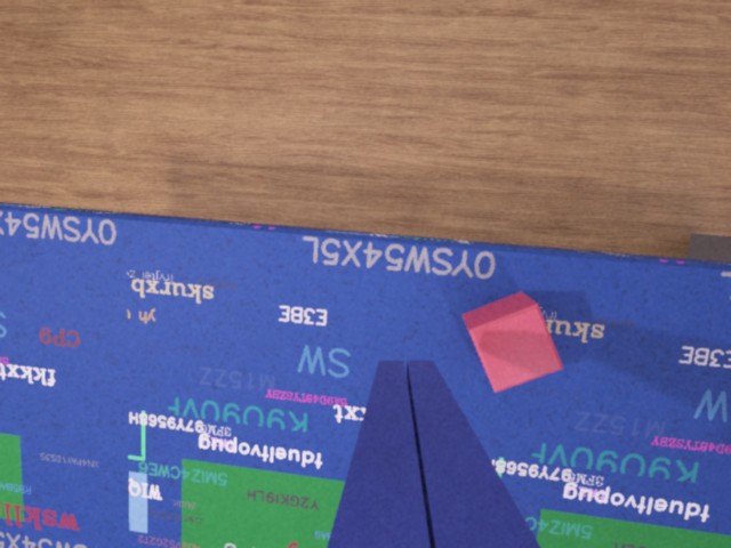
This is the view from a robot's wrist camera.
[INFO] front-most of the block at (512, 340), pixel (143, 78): The block at (512, 340).
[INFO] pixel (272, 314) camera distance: 0.205 m.
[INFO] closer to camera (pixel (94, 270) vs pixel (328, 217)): Pixel (94, 270).
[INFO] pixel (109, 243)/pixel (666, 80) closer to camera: Pixel (109, 243).
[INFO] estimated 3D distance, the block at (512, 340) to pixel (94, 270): 0.197 m.
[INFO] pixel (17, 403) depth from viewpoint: 0.228 m.
